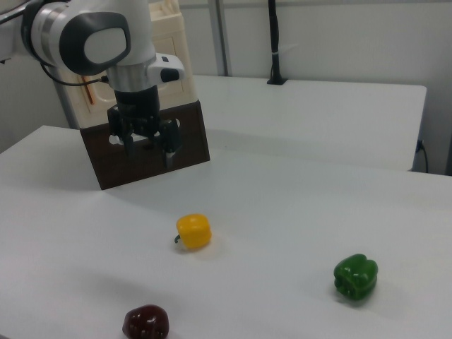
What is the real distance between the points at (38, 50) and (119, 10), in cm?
13.4
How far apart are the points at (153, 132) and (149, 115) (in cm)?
4.0
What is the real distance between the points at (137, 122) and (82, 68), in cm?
19.3
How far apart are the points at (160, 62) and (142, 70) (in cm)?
3.9
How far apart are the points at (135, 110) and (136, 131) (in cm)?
7.1
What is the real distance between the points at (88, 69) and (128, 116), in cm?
14.7
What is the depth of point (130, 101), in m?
0.74
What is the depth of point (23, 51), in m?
0.66
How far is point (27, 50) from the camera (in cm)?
65.6
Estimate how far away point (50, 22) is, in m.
0.60
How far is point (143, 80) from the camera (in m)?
0.71
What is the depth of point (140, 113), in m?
0.75
